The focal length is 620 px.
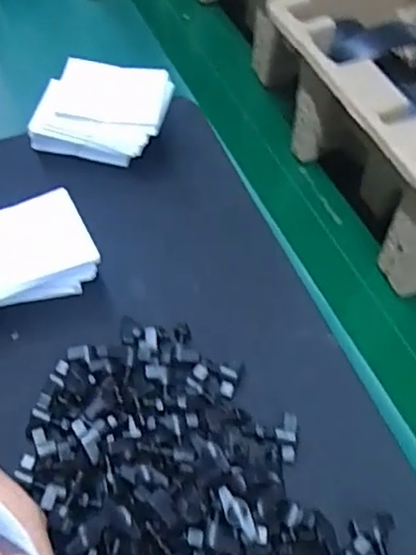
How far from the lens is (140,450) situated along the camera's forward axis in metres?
0.339

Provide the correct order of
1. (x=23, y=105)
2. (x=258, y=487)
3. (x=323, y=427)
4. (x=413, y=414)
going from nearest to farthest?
(x=258, y=487) → (x=323, y=427) → (x=413, y=414) → (x=23, y=105)

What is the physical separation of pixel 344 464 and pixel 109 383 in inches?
5.72

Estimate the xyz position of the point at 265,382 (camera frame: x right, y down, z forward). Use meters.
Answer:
(0.034, 0.065, 0.394)

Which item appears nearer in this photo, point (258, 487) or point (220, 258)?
point (258, 487)

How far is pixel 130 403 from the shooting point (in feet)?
1.195

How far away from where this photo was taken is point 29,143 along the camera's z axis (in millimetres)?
473

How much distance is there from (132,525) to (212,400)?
0.302ft

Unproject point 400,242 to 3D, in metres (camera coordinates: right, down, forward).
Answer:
(0.124, -0.023, 0.421)

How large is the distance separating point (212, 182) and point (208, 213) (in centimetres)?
3.5

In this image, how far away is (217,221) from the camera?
463 mm

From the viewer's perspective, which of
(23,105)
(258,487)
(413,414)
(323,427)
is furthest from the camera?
(23,105)

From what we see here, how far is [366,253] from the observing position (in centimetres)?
47.7

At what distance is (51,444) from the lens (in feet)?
1.150

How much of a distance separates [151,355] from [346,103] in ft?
0.644

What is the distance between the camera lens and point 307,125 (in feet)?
1.569

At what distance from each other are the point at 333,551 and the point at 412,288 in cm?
19.2

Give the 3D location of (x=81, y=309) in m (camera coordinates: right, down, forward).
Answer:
(-0.086, 0.021, 0.407)

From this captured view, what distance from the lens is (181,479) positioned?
33.2 cm

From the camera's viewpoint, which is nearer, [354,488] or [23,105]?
[354,488]

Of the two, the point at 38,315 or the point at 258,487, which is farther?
the point at 38,315

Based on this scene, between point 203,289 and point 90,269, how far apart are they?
82 mm

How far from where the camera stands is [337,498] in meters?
0.366
